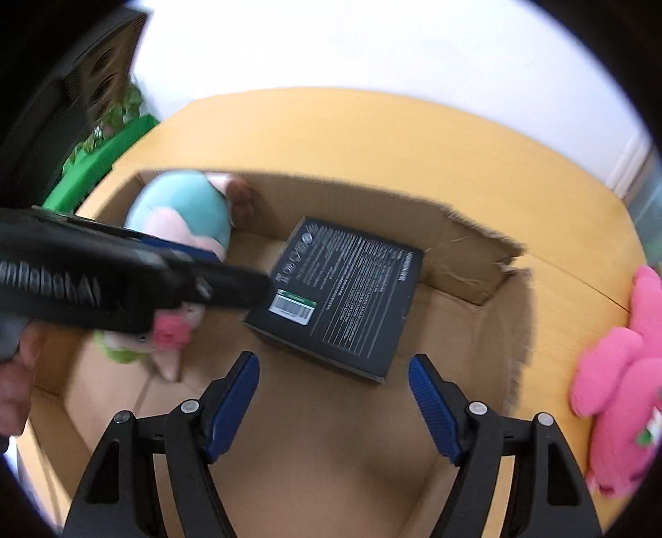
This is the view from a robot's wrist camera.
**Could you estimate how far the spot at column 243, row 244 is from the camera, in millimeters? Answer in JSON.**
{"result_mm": 273}

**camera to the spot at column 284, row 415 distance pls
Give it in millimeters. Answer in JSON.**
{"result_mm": 186}

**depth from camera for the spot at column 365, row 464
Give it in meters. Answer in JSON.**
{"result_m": 0.163}

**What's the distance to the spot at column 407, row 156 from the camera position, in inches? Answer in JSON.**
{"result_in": 13.3}

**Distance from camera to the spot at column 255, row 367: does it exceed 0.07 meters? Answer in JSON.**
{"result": true}

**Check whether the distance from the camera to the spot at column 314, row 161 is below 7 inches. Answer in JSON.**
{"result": false}

